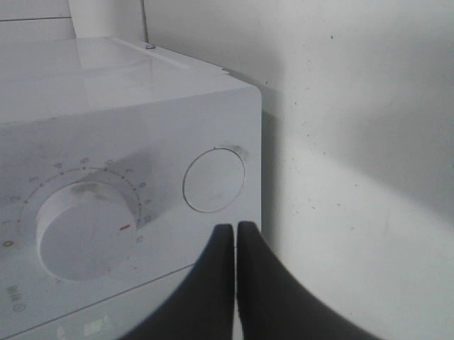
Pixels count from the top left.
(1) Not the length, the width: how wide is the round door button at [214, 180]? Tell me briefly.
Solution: The round door button at [214, 180] measures 1.3 inches across.
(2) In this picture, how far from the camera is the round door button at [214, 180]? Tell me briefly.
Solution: The round door button at [214, 180] sits 6.9 inches from the camera.
